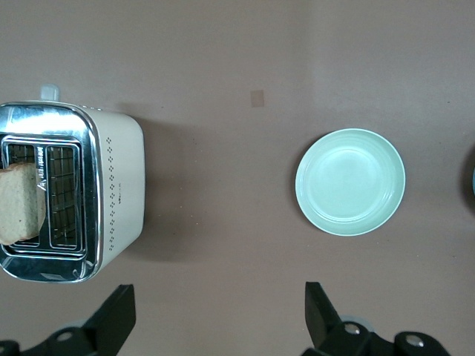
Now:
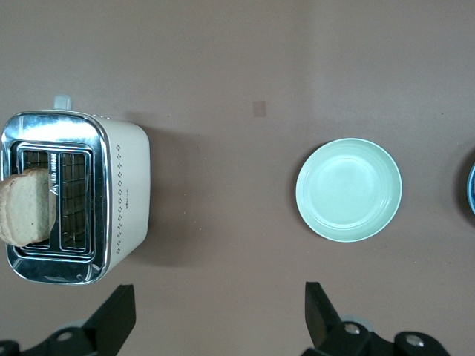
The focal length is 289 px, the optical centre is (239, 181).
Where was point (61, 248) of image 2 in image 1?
[52, 246]
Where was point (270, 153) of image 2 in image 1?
[269, 145]
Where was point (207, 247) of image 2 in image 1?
[205, 242]
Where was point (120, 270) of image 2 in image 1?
[116, 266]
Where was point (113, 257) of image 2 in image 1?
[106, 254]
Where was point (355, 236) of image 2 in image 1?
[356, 229]
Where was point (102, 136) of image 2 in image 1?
[90, 128]
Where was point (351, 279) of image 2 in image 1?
[352, 273]
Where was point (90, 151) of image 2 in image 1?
[79, 144]
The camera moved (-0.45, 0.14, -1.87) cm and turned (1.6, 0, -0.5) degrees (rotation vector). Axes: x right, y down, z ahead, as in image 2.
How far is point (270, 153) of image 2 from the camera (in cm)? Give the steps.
Same point in image 1: (269, 145)
Lens distortion: small
With the camera's turn undone = (269, 145) rotated by (-1.6, 0, 0.5) degrees = (269, 153)
Shift in x = 269 - 270 = -1 px, too small to triangulate
Depth ≈ 55.9 cm
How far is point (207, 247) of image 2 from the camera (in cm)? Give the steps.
Same point in image 1: (205, 242)
Lens distortion: small
With the camera's turn undone = (205, 242) rotated by (-1.6, 0, 0.5) degrees = (204, 250)
Shift in x = 204 - 207 = -3 px, too small to triangulate
Depth ≈ 58.6 cm
